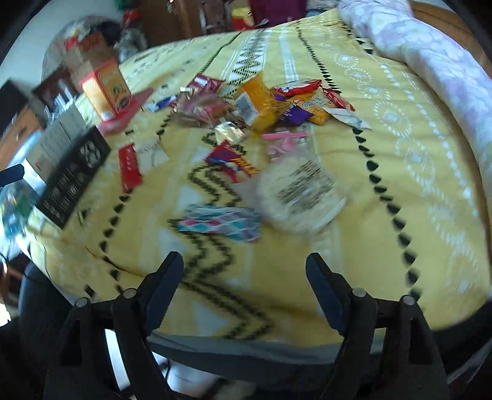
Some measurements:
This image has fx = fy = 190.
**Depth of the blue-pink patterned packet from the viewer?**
about 167 mm

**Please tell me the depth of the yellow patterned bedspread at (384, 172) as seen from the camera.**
about 186 mm

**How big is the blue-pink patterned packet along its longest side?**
about 76 mm

